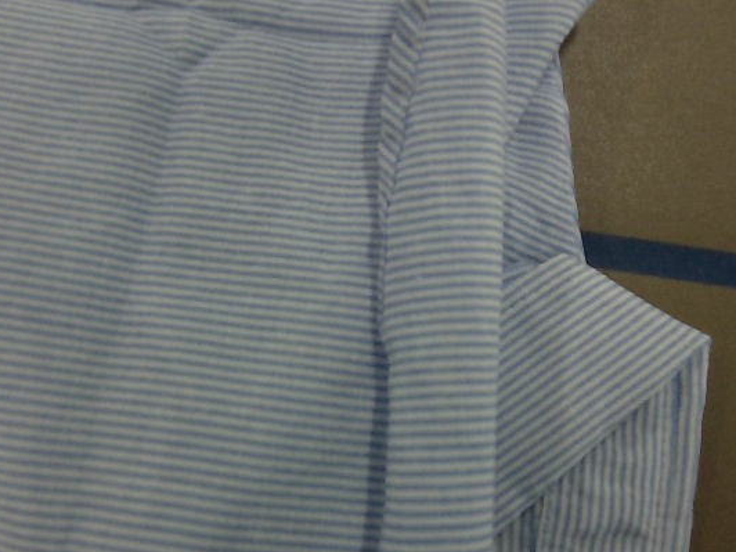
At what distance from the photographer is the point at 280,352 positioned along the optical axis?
0.490ft

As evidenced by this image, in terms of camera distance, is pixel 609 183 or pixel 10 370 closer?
pixel 10 370

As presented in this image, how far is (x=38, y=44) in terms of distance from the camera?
0.577ft

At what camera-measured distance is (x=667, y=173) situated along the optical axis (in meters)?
0.176

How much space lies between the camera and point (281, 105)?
17.4 cm

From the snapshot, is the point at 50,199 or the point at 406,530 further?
the point at 50,199

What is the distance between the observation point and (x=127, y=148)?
6.55 inches

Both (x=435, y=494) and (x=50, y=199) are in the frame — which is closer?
(x=435, y=494)

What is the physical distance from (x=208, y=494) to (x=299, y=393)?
0.029 metres

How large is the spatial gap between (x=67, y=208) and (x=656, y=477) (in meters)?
0.156

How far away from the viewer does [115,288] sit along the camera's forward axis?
0.509ft

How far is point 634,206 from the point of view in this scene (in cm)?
17.4

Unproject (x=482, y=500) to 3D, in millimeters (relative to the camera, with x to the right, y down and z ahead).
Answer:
(25, 49, 137)

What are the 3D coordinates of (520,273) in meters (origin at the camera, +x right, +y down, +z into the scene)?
(0.038, -0.001, 0.160)

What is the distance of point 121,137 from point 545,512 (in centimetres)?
14.1

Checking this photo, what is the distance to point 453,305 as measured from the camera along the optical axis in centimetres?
14.7

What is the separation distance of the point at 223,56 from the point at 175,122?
0.024m

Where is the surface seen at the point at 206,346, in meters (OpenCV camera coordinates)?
(-0.038, 0.017, 0.150)

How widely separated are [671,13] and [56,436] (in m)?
0.201

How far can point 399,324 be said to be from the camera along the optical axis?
149 mm

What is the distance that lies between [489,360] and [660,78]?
102mm
